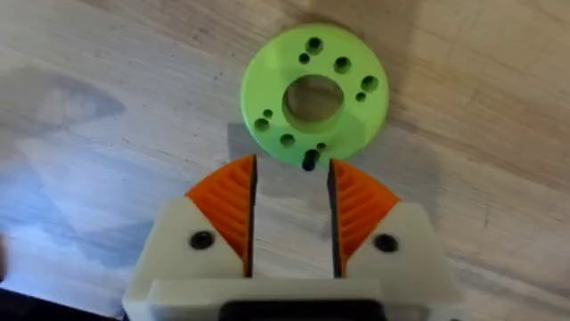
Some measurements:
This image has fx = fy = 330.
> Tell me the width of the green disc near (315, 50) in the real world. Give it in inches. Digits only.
3.4
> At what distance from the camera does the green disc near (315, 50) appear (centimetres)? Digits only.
18.3
